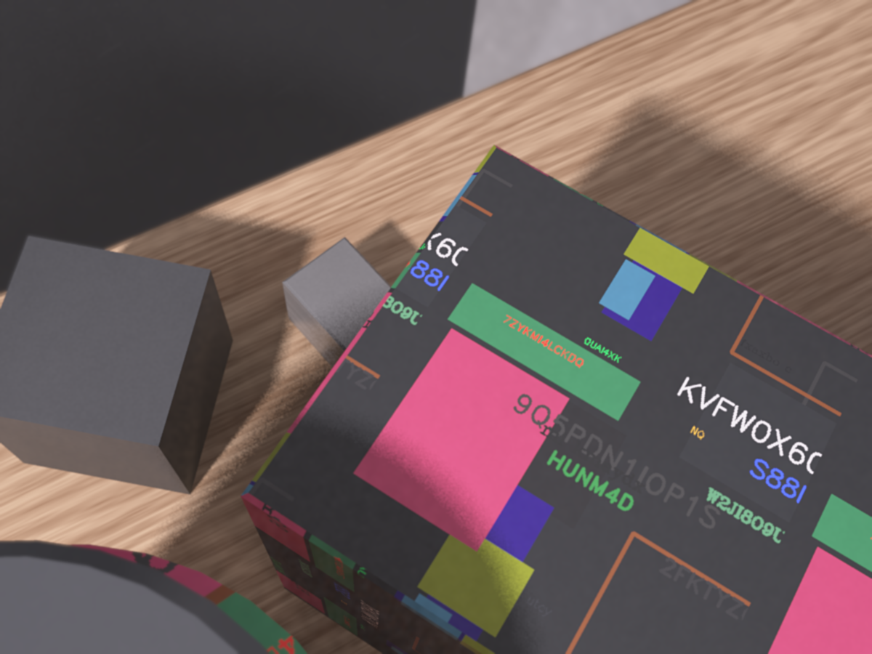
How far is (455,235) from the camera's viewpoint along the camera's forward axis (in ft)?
0.51

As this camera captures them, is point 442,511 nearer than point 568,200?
Yes

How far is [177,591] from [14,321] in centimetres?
11.2

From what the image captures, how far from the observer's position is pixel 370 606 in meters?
0.16

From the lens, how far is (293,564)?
6.61 inches

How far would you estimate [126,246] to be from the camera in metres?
0.24

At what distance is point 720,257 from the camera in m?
0.25

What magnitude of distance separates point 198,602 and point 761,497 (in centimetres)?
8.1

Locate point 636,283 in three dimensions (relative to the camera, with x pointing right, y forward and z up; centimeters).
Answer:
(3.0, 15.3, 0.7)

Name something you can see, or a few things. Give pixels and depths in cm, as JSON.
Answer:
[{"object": "block", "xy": [110, 363], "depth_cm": 19.1}]

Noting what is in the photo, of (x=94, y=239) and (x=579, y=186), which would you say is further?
(x=94, y=239)

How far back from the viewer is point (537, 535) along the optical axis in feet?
0.45

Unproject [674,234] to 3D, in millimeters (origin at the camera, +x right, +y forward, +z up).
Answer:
(59, 252, 23)

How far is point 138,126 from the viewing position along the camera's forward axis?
2.007 ft

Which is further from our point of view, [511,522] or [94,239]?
[94,239]

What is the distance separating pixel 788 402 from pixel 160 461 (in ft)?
0.38

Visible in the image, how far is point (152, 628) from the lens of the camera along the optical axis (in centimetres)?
9.6
